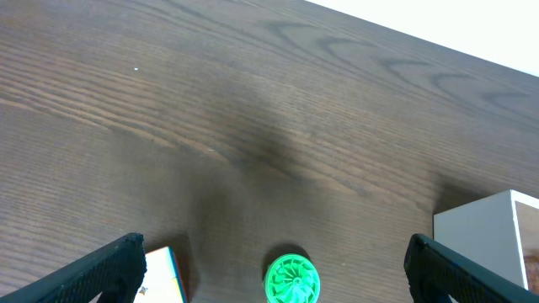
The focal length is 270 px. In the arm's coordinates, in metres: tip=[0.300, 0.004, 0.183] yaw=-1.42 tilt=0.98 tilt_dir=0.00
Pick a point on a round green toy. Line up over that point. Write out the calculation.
Round green toy: at (292, 279)
Spot straight below the gripper: (225, 281)
Error right in the picture ≈ 0.059 m
Error up in the picture ≈ 0.002 m
Picture right, in the arm's axes = (cos(yaw), sin(yaw)) = (cos(-1.42), sin(-1.42)) = (0.150, -0.989)
Picture up, in the arm's axes = (-sin(yaw), cos(yaw)) = (0.989, 0.150)
Move = error right × picture right + error up × picture up = 0.059 × (0.150, -0.989) + 0.002 × (0.989, 0.150) = (0.011, -0.058) m
Target = tip + move = (0.300, 0.004) + (0.011, -0.058) = (0.311, -0.054) m
Length of the move = √(0.011² + (-0.058)²) = 0.059 m
Lined up before moving (within 0.02 m)? 0.059 ≥ 0.02, so no
